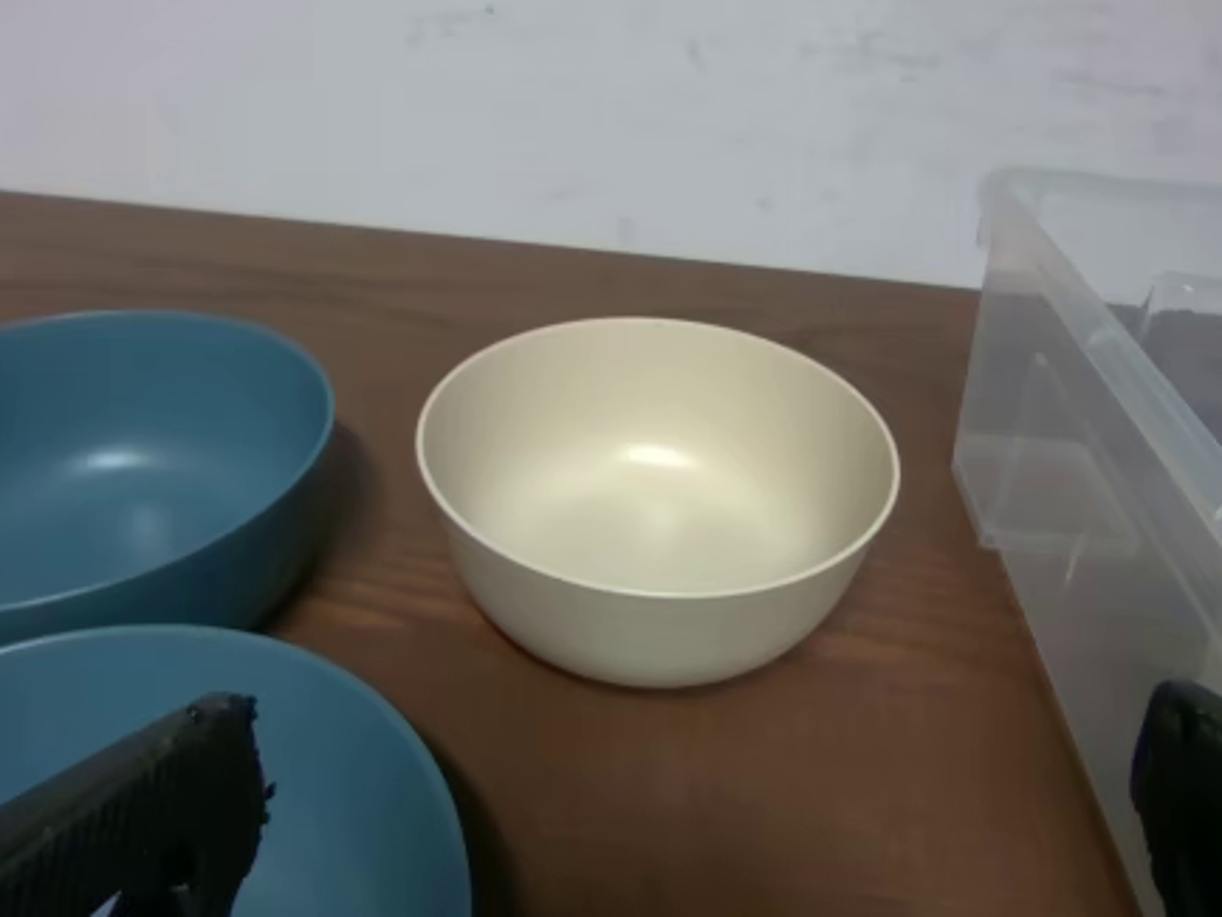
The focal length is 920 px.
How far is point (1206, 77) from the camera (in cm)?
53.5
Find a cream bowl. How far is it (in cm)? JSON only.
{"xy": [658, 464], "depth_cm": 40.0}
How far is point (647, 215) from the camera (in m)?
0.61
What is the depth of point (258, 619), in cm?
30.1
